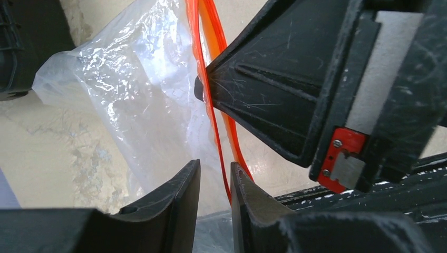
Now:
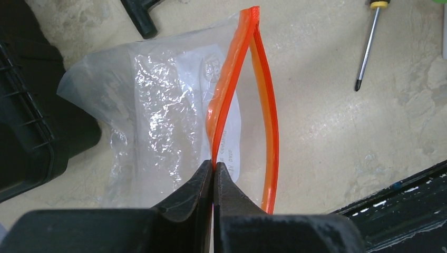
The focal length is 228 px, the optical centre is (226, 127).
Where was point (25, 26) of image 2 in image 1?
out of view
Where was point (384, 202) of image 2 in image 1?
[351, 191]
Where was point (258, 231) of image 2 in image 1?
on the gripper
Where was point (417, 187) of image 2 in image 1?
[389, 181]
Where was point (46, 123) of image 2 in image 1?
[14, 30]
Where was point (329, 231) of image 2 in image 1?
on the gripper
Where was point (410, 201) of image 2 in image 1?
[379, 195]
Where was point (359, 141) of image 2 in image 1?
hidden
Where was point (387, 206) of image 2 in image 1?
[353, 197]
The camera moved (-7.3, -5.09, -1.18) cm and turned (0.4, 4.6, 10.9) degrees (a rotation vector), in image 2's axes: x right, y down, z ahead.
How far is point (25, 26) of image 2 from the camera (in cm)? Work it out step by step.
In image 1: out of view, so can't triangulate
Depth ≈ 28.7 cm
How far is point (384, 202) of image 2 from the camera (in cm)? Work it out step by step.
In image 1: (351, 191)
Lens distortion: small
Without the rotation = (351, 191) rotated by (-0.4, -4.6, -10.9) degrees = (338, 168)
Shift in x = 338 - 384 = -46 px
Pixels from centre = 338 - 226 = 112 px
Depth = (focal length × move right - pixels from centre × move ahead) / shift = (228 × (-7.3) - 112 × (-1.18)) / (-46) = (-1664.4 - (-132.16)) / (-46) = -1532.24 / (-46) = 33.3 cm
